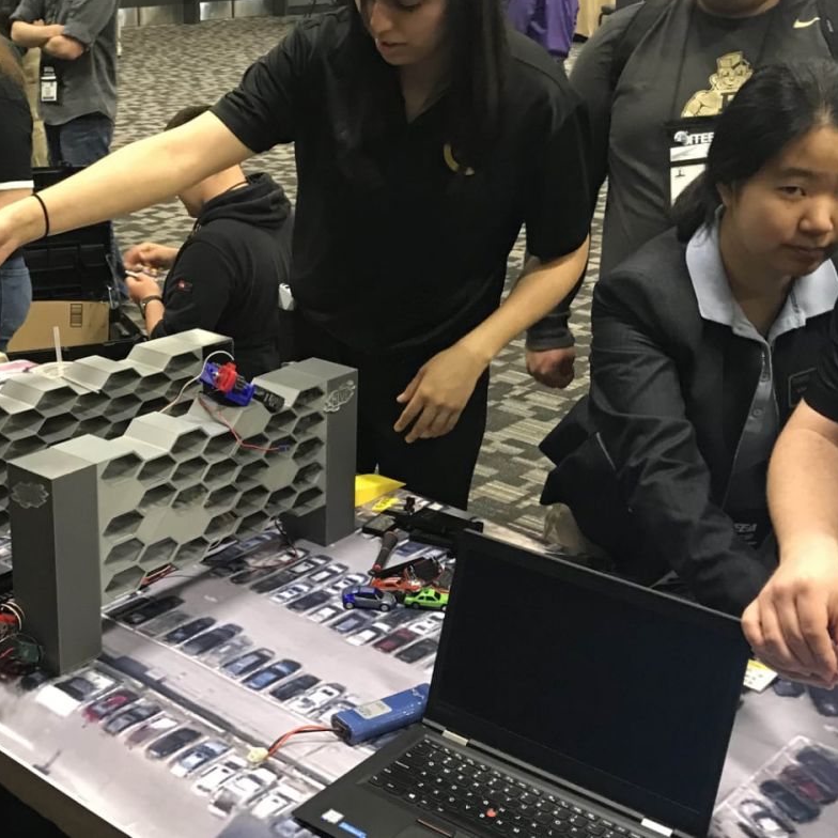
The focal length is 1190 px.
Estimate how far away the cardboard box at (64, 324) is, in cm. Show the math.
Endpoints: (11, 339), (109, 338)
Real span ≈ 26.9 cm
Span in the image = √((109 − 11)² + (339 − 338)²) = 98 px
Distance from the camera = focal length × real span / span in the image = 1190 × 26.9 / 98 = 326.6 cm
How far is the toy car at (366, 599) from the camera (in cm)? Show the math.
Endpoints: (341, 597), (397, 601)
Real span ≈ 6.9 cm
Span in the image = √((397 − 341)² + (601 − 597)²) = 56 px
Distance from the camera = focal length × real span / span in the image = 1190 × 6.9 / 56 = 146.6 cm
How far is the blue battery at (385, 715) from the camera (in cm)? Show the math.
Endpoints: (330, 726), (428, 693)
Real span ≈ 10.6 cm
Span in the image = √((428 − 330)² + (726 − 693)²) = 103 px
Distance from the camera = focal length × real span / span in the image = 1190 × 10.6 / 103 = 122.5 cm
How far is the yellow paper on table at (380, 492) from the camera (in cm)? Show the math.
Endpoints: (354, 487), (402, 487)
Real span ≈ 7.3 cm
Span in the image = 402 − 354 = 48 px
Distance from the camera = focal length × real span / span in the image = 1190 × 7.3 / 48 = 181.0 cm
